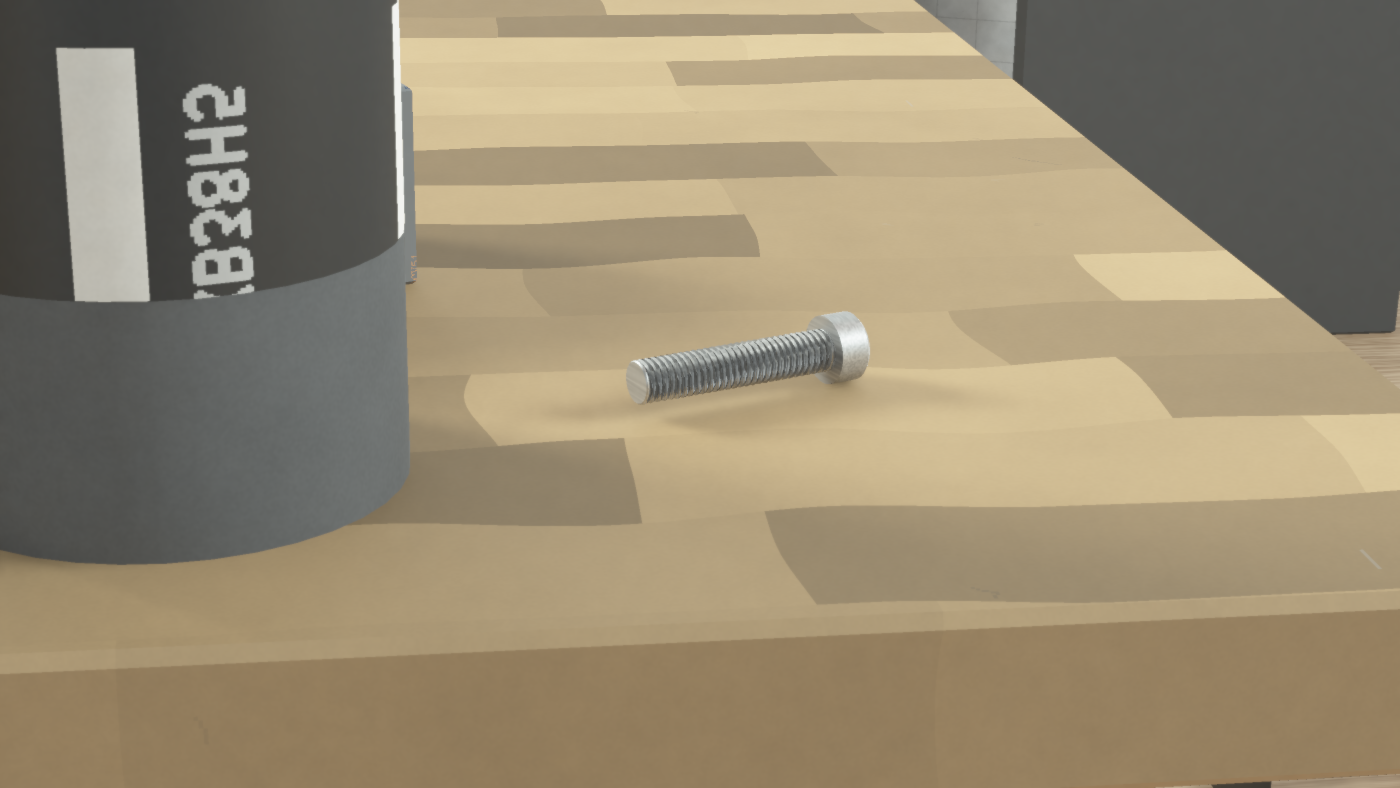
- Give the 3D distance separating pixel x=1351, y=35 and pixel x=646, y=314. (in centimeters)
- roughly 235.2 centimeters
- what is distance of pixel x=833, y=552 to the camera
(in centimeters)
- roughly 35.9 centimeters
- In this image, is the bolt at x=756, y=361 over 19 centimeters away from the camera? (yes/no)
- yes
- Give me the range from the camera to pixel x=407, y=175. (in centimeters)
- roughly 47.7 centimeters
